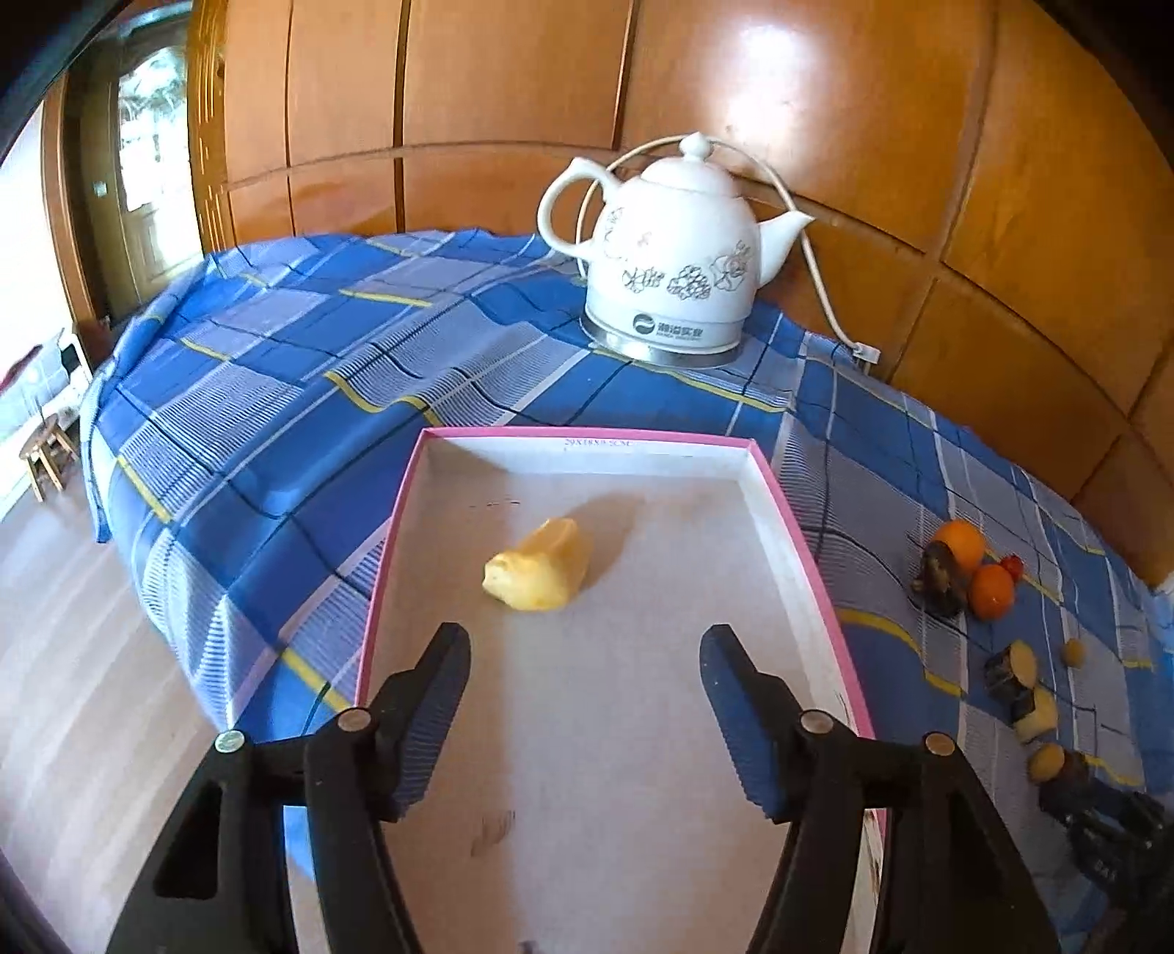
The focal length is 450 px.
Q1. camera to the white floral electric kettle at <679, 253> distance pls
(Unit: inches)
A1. 11 inches

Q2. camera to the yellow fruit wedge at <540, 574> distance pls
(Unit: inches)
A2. 7 inches

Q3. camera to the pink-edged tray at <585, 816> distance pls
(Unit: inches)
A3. 5 inches

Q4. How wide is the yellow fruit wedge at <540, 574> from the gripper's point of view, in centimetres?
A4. 3 centimetres

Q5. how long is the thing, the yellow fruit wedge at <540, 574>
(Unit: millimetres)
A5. 47 millimetres

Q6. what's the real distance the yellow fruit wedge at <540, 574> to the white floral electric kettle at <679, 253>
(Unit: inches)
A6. 10 inches

